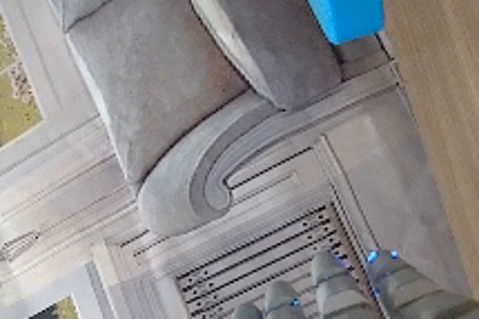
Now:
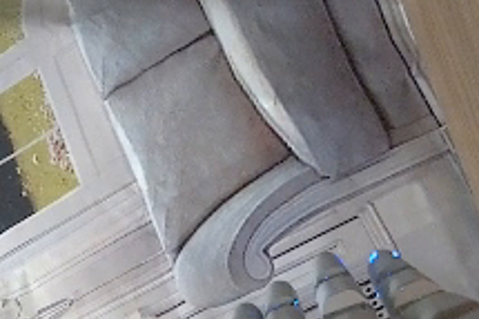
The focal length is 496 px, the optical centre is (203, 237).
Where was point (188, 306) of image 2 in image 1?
[151, 235]
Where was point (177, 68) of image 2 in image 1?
[137, 1]
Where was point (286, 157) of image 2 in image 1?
[244, 90]
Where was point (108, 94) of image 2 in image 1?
[68, 28]
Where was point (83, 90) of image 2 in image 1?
[44, 23]
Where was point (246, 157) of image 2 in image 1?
[205, 90]
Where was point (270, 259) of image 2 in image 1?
[229, 190]
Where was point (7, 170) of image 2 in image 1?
out of view
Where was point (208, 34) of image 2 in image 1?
out of view
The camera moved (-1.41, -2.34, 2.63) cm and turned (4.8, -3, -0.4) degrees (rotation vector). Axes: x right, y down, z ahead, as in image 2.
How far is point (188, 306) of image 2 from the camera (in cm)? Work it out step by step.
Same point in image 1: (151, 235)
Lens distortion: small, but non-square pixels can throw off triangulation
Depth by eye ≈ 54.0 cm
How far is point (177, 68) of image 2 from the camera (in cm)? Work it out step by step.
Same point in image 1: (137, 1)
Lens distortion: small, but non-square pixels can throw off triangulation
Depth by eye ≈ 57.6 cm
